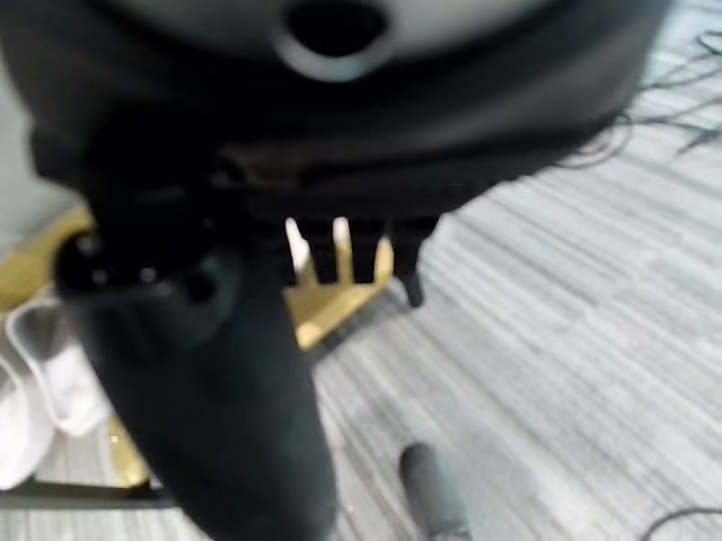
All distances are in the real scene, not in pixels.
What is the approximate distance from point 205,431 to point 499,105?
0.267 feet

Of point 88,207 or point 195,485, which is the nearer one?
point 88,207

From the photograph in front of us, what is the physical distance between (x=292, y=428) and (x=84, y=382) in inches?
14.53

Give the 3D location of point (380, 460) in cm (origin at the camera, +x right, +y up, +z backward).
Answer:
(2.9, -26.4, -50.3)

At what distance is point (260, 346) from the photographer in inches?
3.00

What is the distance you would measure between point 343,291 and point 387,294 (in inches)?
4.84

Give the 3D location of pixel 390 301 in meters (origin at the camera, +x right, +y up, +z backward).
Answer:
(0.055, -0.036, -0.616)

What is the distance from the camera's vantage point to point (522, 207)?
2.113 ft

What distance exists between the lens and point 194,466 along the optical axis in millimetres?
78

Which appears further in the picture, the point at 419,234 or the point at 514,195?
the point at 514,195

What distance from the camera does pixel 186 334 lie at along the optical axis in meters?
0.062

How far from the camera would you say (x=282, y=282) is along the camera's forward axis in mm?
86

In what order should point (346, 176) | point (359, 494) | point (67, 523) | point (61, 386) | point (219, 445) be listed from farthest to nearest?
point (67, 523), point (359, 494), point (61, 386), point (219, 445), point (346, 176)

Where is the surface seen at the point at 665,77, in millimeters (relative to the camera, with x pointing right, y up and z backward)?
(635, 427, -704)

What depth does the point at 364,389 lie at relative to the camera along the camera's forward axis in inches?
21.94

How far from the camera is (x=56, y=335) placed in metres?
0.368

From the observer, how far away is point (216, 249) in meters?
0.065

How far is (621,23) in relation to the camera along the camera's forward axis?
4.0 centimetres

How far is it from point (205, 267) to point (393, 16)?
0.048 metres

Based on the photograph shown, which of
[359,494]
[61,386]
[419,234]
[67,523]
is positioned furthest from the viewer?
[67,523]

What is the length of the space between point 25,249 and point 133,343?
0.499 m

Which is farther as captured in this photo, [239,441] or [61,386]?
[61,386]

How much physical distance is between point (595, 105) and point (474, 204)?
0.669 metres
